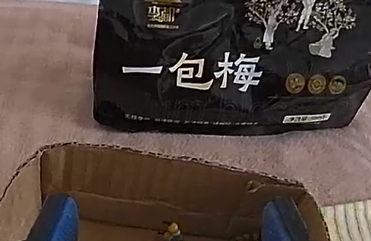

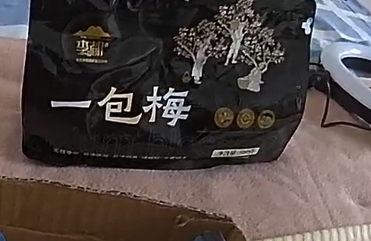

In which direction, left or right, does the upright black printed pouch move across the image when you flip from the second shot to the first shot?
right

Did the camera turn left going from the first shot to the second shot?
no

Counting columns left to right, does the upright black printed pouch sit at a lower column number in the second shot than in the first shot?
yes

